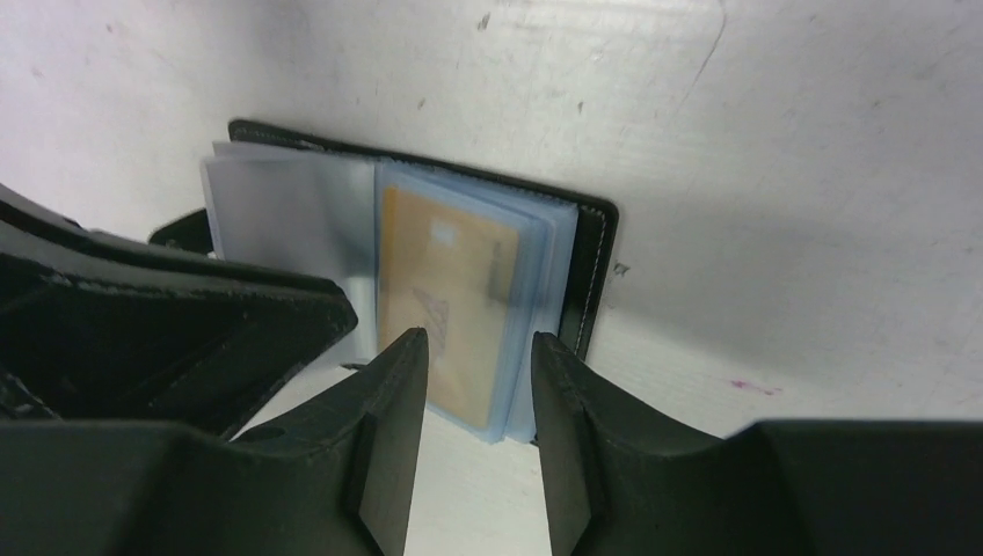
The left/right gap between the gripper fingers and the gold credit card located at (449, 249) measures 1.0 cm left.
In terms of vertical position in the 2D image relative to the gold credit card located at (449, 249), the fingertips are further down.
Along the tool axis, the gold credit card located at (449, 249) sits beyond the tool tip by 3.5 cm.
